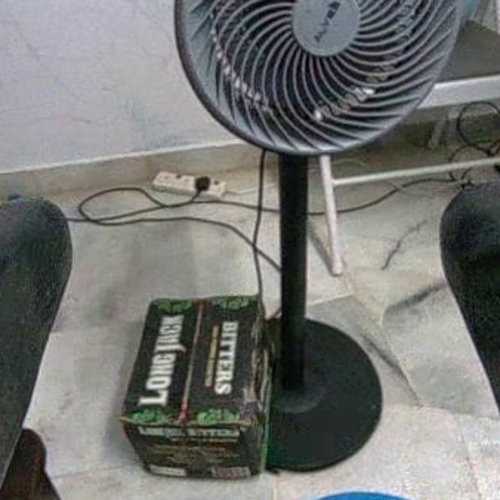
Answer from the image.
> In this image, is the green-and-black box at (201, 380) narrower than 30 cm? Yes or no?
yes
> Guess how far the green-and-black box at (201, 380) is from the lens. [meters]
0.855 m
